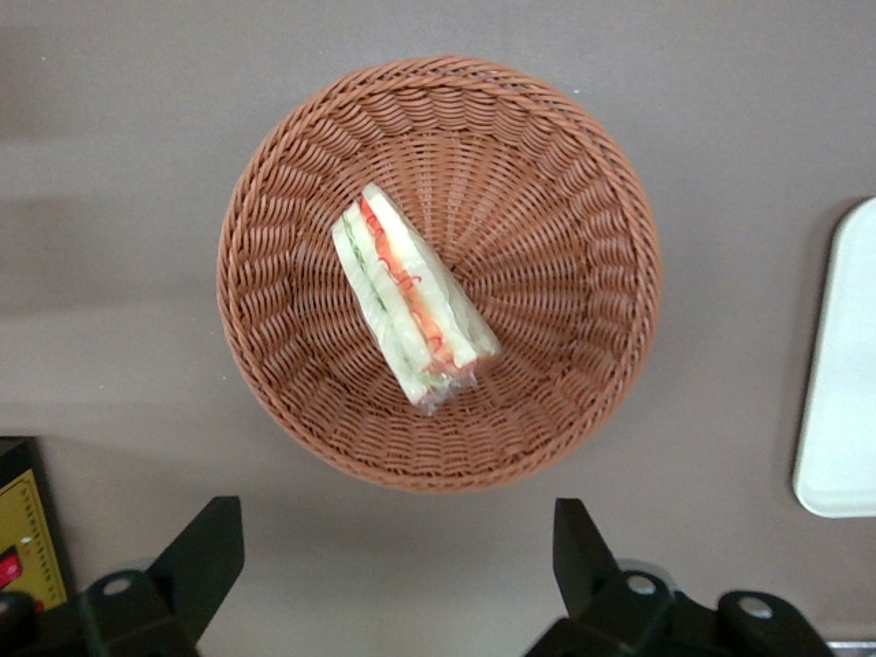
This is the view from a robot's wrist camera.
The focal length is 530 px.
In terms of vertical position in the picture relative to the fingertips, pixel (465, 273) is further up.
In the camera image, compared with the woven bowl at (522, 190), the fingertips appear lower.
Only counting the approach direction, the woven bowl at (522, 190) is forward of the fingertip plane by 9.0 inches.
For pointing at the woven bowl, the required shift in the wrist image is up.
